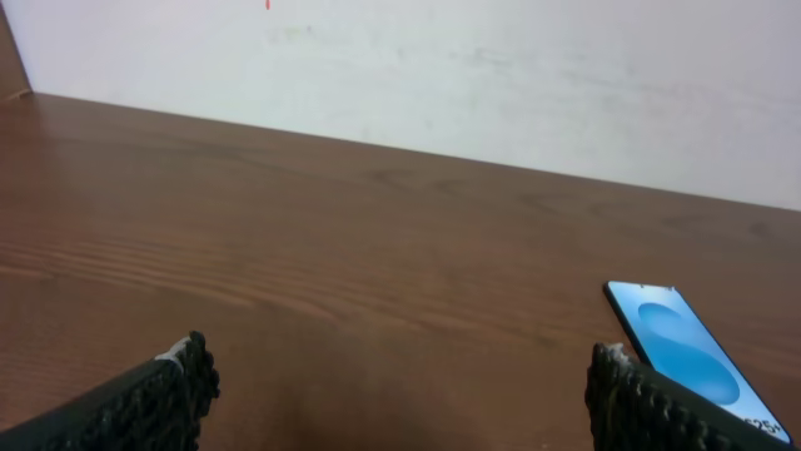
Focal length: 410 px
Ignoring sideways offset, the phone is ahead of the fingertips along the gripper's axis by 18 cm.
